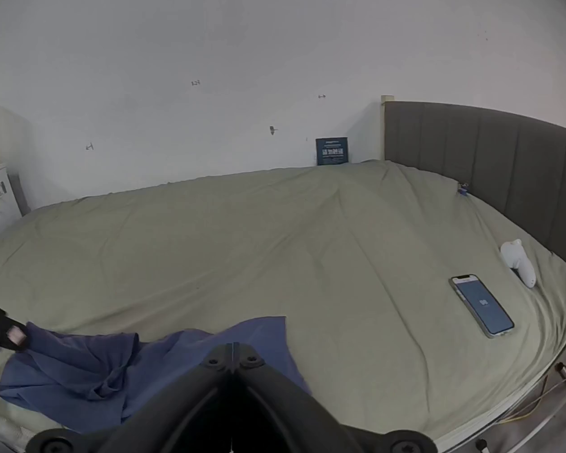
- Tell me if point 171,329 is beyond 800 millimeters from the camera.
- no
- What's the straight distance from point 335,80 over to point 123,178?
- 1222 millimeters
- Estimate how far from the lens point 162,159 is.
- 1174 millimeters
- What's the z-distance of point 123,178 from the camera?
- 1167 millimeters
